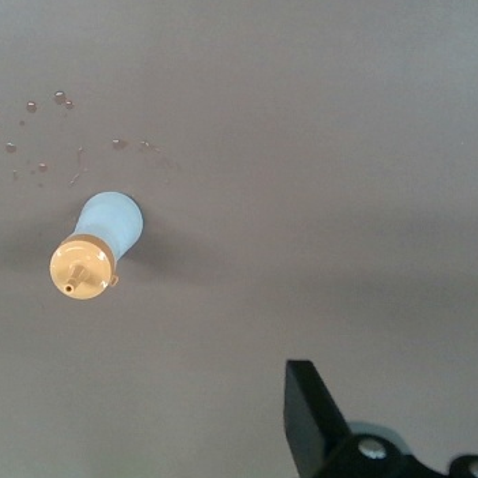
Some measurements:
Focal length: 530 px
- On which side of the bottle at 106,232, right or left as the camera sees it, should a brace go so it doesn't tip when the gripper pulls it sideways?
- Right.
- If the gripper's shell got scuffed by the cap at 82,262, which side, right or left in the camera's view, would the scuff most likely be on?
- Left.
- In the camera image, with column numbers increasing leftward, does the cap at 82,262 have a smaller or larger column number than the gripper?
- Larger.
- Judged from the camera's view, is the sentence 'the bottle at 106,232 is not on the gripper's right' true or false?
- True.
